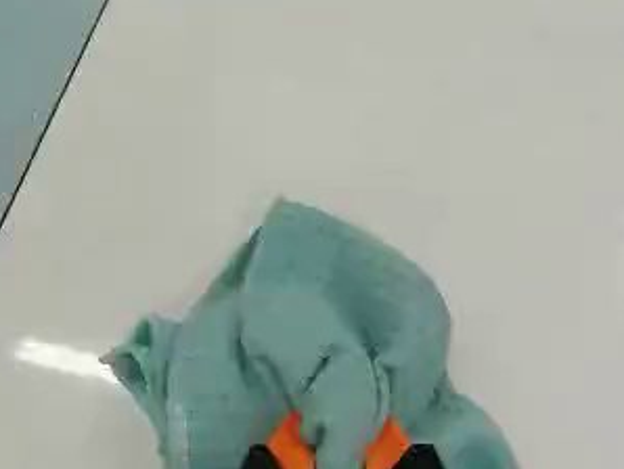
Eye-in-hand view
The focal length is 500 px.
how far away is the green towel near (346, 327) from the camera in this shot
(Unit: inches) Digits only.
6.1
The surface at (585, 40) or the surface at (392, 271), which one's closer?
surface at (392, 271)
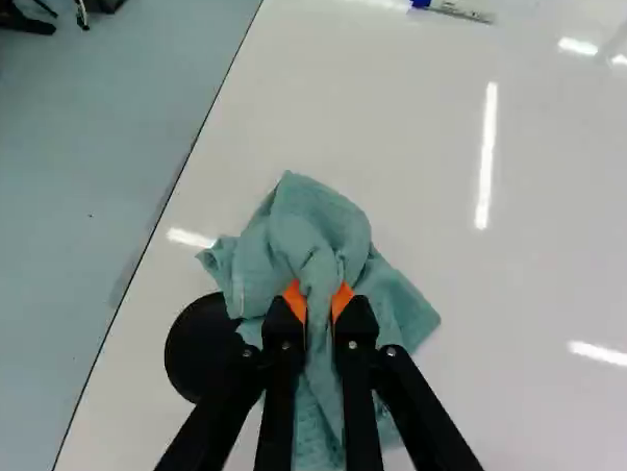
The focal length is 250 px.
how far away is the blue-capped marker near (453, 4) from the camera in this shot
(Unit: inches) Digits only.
14.1
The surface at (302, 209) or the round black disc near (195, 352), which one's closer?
surface at (302, 209)
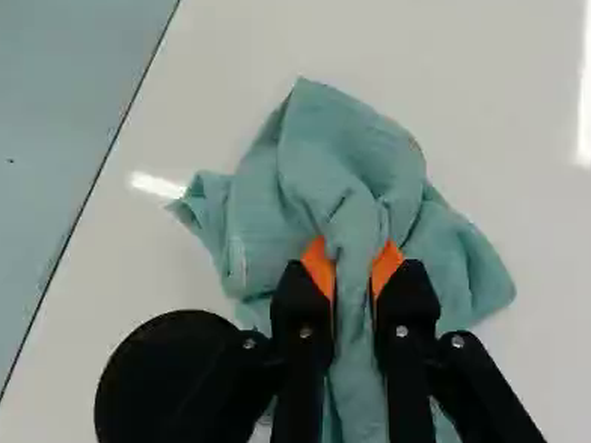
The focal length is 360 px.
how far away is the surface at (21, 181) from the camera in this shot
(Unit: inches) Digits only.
45.4
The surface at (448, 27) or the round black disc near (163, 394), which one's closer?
round black disc near (163, 394)
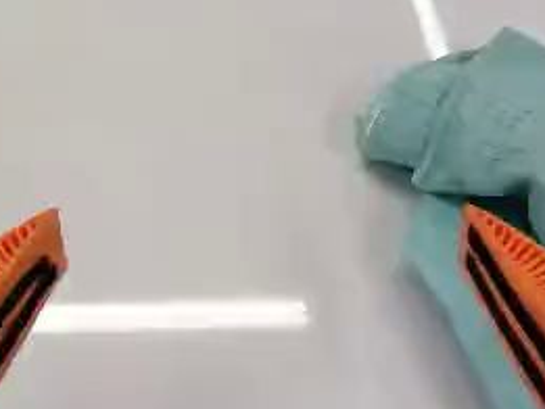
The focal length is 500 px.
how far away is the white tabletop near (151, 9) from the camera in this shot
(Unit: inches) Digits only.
13.6
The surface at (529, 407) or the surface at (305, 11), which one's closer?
surface at (529, 407)
